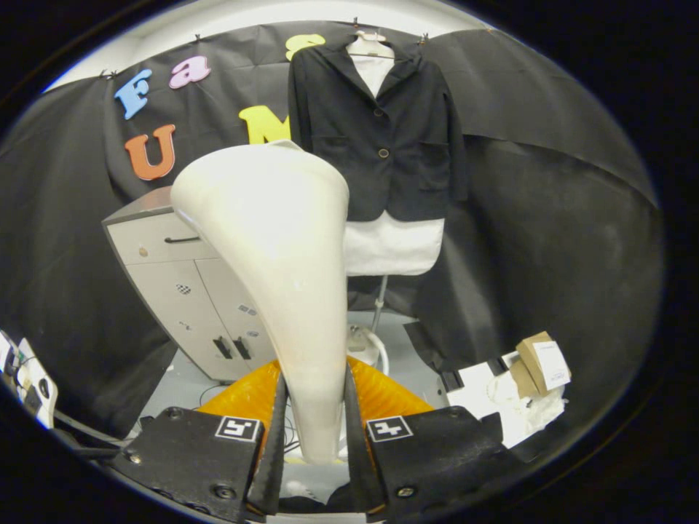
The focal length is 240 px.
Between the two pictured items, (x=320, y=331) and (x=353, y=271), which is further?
(x=353, y=271)

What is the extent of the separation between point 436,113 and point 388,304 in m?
1.152

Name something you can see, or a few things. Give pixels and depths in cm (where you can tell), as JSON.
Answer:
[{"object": "garment steamer", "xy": [277, 248]}, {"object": "white underlayer", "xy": [393, 244], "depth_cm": 61.0}, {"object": "thin stand pole", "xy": [380, 298]}]

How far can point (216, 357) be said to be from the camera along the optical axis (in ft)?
2.119

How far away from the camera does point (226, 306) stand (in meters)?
0.522

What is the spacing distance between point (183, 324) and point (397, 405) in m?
0.695

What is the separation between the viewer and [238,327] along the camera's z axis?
22.43 inches

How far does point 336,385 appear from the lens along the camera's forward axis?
4.20 inches

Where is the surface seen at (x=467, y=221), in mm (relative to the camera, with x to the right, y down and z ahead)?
(513, -197, 901)

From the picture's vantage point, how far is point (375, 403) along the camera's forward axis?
0.086m

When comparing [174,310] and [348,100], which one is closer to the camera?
[348,100]

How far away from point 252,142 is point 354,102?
60.1 centimetres

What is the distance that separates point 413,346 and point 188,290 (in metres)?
1.103

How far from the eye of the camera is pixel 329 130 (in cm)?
44.8

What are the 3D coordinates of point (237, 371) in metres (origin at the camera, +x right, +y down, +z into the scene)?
(-0.403, 0.472, 0.708)

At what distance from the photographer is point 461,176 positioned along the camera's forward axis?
0.553 meters

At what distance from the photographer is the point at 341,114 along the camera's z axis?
1.405 feet

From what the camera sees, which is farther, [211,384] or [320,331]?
[211,384]
